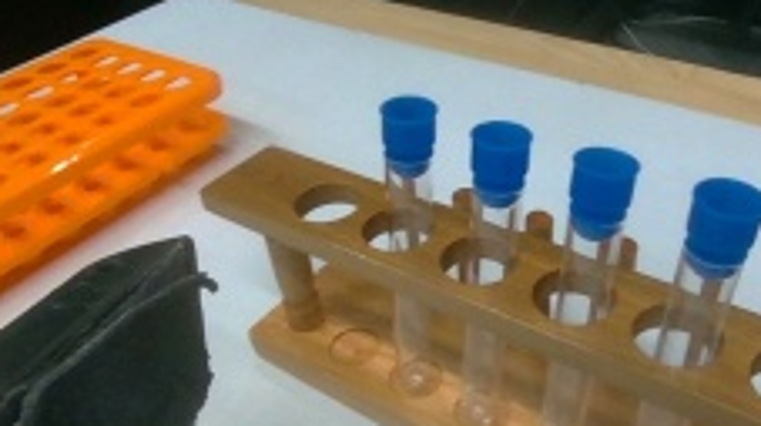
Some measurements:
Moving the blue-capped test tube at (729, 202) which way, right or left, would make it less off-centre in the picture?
left
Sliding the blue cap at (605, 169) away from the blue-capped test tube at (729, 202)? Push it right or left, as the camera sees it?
left
